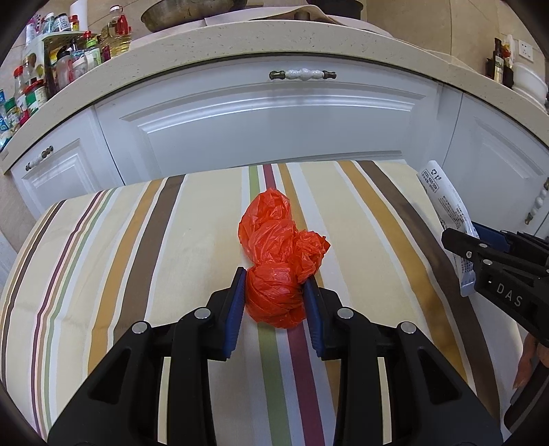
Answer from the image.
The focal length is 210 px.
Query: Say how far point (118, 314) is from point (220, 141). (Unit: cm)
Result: about 33.1 centimeters
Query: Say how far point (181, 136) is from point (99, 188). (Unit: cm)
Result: about 22.6 centimeters
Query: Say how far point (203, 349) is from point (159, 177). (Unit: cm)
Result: about 41.5 centimeters
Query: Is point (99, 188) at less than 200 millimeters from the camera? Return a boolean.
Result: false
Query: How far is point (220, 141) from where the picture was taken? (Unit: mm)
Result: about 369 millimeters
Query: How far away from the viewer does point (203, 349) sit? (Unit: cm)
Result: about 6.1 centimeters
